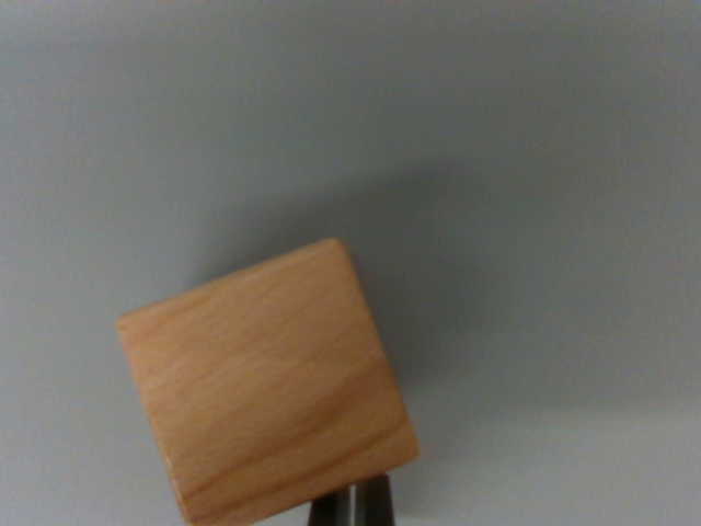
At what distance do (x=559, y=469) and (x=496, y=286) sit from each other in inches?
1.84

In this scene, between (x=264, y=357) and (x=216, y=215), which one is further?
(x=216, y=215)

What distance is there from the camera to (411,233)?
6.36 inches

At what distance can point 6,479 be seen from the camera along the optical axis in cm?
16.1

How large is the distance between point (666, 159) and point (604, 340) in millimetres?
46

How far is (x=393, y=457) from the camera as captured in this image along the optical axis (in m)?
0.12

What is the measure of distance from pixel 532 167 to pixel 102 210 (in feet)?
0.34

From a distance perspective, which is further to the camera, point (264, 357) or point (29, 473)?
point (29, 473)

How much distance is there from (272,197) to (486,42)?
6.3 cm

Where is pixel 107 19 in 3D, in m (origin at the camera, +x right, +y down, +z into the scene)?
(-0.058, -0.059, 0.159)

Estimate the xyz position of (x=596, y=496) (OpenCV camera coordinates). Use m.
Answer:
(0.058, 0.055, 0.163)

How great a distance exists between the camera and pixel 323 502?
12.8 cm

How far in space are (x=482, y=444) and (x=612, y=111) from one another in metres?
0.09

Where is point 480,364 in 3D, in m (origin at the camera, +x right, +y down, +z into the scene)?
(0.030, 0.023, 0.162)

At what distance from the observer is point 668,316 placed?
163 millimetres

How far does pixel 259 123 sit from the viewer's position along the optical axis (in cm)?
16.0

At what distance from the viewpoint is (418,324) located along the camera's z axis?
162mm

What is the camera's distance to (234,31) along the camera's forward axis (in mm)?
160

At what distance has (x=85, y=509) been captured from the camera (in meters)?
0.16

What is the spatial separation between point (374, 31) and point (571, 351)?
0.296ft
